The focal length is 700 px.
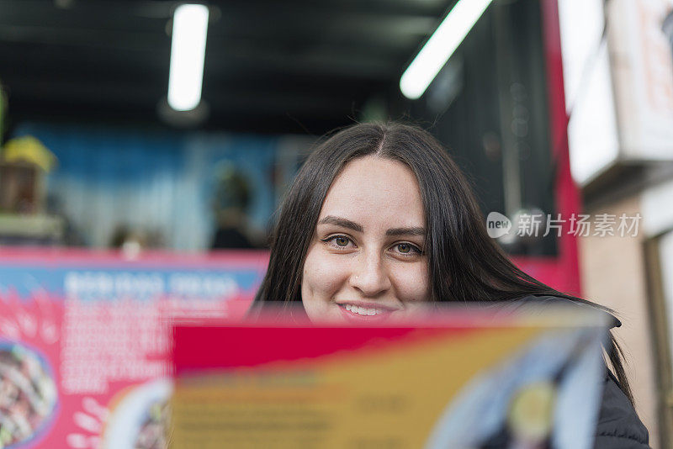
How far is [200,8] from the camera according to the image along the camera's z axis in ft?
14.0

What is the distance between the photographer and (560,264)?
242 centimetres

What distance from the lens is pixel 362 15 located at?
4.77 metres

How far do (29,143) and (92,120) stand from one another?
3.37 metres

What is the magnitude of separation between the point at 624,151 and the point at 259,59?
3939 mm

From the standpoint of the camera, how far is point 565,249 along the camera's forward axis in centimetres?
242

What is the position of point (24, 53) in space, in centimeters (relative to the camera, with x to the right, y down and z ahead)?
(-243, -134, 545)

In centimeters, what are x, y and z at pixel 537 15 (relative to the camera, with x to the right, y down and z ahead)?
(97, -101, 336)

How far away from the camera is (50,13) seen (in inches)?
188

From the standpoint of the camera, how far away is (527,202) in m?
3.28

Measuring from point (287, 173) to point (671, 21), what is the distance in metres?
5.11

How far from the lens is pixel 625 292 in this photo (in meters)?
1.98

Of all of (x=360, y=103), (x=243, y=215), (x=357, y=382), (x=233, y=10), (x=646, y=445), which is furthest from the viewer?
(x=360, y=103)

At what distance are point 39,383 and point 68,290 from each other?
29 cm

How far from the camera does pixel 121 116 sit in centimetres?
651

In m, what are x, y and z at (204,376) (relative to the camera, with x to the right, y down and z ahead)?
(-0.09, 0.11, 0.50)

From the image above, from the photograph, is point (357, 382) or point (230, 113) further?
point (230, 113)

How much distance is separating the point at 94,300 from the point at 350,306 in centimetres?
133

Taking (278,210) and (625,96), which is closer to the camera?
(278,210)

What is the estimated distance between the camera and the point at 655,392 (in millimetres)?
1792

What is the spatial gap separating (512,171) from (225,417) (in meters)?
3.20

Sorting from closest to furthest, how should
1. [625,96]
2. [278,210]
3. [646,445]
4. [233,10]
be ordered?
[646,445] → [278,210] → [625,96] → [233,10]

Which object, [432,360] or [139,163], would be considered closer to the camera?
[432,360]
